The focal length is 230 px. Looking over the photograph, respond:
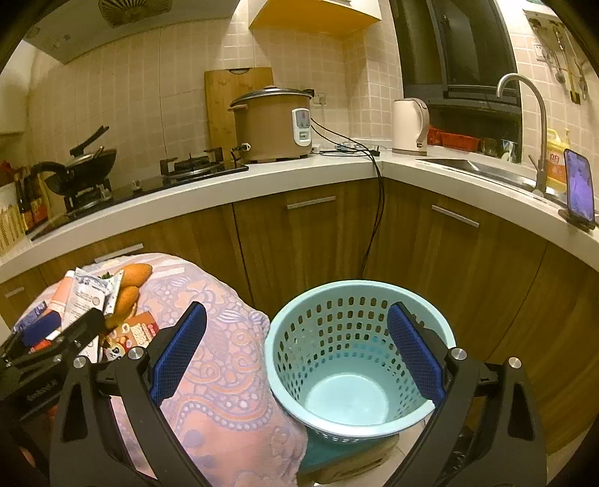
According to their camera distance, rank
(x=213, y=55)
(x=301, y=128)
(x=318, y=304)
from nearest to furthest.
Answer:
(x=318, y=304) → (x=301, y=128) → (x=213, y=55)

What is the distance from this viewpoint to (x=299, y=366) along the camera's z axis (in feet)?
1.25

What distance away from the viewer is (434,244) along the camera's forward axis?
539 millimetres

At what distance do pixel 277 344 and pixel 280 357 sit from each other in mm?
25

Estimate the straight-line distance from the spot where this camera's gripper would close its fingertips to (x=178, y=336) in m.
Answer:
0.07

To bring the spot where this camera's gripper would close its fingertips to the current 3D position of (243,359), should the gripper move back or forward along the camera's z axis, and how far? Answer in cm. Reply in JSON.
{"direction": "forward", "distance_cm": 8.9}

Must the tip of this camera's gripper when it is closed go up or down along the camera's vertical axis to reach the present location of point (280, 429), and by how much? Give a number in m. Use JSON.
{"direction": "down", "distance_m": 0.144}

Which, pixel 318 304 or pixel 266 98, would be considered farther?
pixel 266 98

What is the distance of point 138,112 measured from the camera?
27.40 inches

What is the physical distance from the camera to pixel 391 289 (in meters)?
0.36

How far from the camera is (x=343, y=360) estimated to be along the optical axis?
17.88 inches

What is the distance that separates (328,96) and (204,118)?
0.65 m

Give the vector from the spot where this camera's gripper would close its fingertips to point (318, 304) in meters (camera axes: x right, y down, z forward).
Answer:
(0.032, 0.067, 0.256)

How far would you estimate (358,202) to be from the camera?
657mm

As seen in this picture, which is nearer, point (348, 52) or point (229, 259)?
point (229, 259)

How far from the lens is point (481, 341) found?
41.9cm

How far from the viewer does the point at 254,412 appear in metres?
0.17

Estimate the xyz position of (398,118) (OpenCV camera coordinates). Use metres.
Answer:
(0.405, -0.509, 0.777)

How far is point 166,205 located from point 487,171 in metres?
1.06

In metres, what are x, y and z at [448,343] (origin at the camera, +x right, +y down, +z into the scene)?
(0.202, 0.135, 0.243)

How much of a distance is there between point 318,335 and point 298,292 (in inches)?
11.47

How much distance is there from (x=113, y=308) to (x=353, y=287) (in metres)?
0.38

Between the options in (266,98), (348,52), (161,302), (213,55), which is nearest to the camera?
(161,302)

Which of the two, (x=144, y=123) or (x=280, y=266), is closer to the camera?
(x=280, y=266)

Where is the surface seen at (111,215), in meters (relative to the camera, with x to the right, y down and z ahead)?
(-0.401, -0.059, 0.368)

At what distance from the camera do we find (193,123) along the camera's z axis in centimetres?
83.5

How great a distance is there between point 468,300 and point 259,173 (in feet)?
1.98
